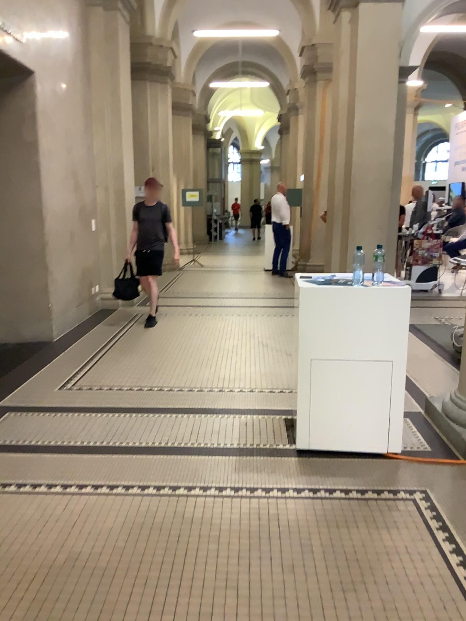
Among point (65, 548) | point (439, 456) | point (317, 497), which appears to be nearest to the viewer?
point (65, 548)

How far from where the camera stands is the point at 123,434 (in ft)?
10.8

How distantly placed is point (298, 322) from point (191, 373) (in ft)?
6.01

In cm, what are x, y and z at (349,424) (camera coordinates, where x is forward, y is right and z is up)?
(295, 67, -69)

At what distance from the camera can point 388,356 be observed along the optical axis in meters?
2.85

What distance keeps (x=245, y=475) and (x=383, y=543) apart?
819 millimetres

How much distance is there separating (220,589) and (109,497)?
856mm

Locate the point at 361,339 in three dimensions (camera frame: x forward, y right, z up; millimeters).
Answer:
(2854, 717, -199)

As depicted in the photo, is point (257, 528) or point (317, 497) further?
point (317, 497)

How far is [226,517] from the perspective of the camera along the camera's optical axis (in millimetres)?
2426

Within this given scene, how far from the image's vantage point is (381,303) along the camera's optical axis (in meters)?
2.81

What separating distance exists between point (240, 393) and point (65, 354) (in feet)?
6.31

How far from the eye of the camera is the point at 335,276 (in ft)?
9.90

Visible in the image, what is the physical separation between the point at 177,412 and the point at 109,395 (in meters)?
0.66

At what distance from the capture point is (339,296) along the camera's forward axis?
284cm

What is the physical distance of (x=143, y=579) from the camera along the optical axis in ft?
6.61

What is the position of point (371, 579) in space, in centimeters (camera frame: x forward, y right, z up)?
(201, 54, -108)

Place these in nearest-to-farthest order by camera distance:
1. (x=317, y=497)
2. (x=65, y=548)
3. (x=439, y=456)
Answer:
(x=65, y=548) → (x=317, y=497) → (x=439, y=456)

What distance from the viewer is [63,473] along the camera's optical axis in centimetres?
281

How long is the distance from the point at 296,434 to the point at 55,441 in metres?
1.48

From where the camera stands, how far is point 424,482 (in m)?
2.73
